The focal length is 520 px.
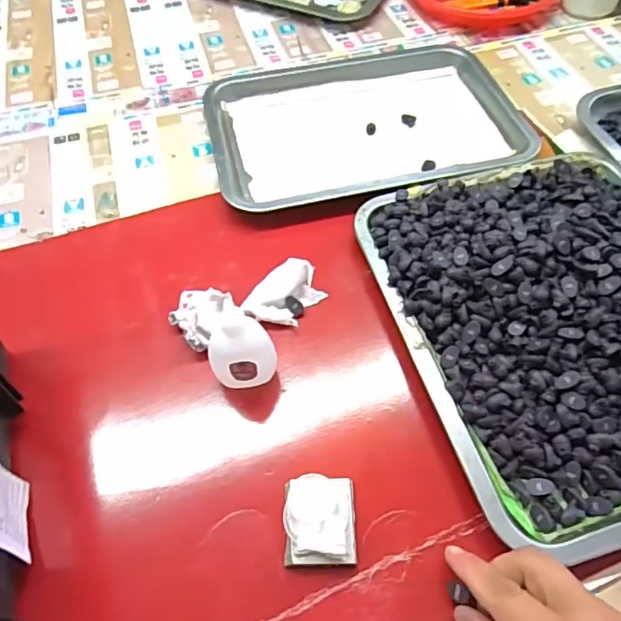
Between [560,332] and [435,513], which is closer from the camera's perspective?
[435,513]

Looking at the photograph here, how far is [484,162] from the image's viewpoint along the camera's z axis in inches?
19.75

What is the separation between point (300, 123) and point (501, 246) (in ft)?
0.90

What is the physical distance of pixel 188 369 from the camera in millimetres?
398

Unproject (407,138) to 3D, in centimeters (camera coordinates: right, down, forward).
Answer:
(10.0, -17.8, 53.9)

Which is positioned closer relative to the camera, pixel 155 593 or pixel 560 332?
pixel 155 593

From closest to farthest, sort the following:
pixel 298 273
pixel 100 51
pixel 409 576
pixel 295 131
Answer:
pixel 409 576 < pixel 298 273 < pixel 295 131 < pixel 100 51

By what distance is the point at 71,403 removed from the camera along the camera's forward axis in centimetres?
38.3

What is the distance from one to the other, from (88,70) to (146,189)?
233 millimetres

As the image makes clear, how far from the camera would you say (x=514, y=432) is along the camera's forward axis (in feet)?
1.12

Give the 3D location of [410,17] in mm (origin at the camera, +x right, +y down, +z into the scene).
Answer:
(131, -384, 681)

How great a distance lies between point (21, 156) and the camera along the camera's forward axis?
0.54m

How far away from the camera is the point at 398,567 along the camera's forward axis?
0.31 m

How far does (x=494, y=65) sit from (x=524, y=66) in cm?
3.4

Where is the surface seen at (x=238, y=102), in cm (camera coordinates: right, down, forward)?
(-8.0, -22.9, 57.2)

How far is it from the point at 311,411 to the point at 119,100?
467mm

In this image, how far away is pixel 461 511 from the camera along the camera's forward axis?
337 mm

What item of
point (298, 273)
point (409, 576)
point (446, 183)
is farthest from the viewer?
point (446, 183)

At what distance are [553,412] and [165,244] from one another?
0.34 metres

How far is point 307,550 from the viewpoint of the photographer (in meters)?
0.31

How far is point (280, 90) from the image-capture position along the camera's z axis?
1.951ft

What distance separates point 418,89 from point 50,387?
483 mm

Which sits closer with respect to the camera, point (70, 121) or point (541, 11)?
point (70, 121)
